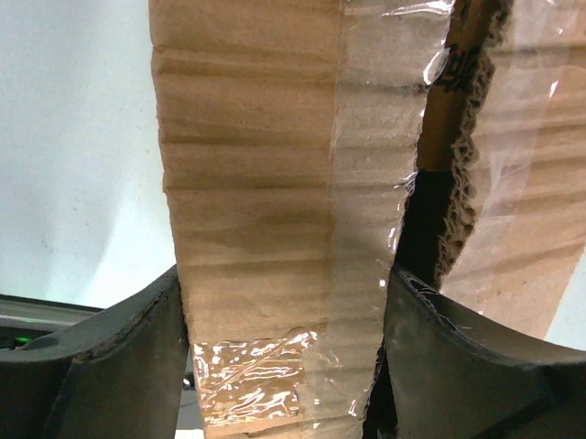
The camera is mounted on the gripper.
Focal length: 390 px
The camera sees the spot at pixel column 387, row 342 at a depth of 12.9 centimetres.
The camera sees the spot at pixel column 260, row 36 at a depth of 8.5 centimetres.
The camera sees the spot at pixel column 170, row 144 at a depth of 9.2 centimetres.
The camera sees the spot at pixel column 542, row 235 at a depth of 13.4 centimetres.
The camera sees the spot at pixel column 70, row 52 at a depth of 25.3 centimetres.
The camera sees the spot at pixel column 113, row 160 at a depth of 29.0 centimetres.
